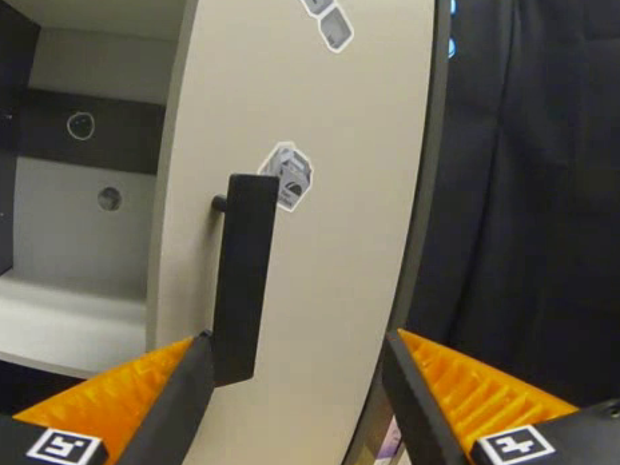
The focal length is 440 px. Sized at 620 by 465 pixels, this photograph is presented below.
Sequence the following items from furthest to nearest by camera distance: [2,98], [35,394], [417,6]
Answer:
[35,394] → [2,98] → [417,6]

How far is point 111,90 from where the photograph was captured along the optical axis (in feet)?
1.74

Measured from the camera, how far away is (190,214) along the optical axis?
10.31 inches

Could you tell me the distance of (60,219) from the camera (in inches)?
22.03

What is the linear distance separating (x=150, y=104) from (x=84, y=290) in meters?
0.32

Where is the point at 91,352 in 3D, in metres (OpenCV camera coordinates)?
(-0.232, 0.160, 0.412)

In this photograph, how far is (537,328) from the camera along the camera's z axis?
3.487 feet

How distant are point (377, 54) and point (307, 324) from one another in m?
0.27

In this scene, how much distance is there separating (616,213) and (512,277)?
37.6cm

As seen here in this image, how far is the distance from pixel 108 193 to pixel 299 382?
40.0 centimetres

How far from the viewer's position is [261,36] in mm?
257

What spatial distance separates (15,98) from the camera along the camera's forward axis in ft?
1.53

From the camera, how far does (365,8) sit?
1.003ft

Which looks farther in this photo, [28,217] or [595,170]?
[595,170]

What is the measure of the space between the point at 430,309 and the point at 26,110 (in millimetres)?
1185

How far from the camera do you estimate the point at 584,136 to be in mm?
935

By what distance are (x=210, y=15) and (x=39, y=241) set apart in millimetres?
512

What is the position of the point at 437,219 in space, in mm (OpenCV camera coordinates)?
(363, -31, 1186)

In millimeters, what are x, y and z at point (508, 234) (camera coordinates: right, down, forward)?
(578, 29, 1165)

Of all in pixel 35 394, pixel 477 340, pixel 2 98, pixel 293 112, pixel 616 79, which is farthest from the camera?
pixel 477 340

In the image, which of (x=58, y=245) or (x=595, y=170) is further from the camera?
(x=595, y=170)

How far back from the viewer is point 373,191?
365mm

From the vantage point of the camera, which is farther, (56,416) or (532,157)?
(532,157)
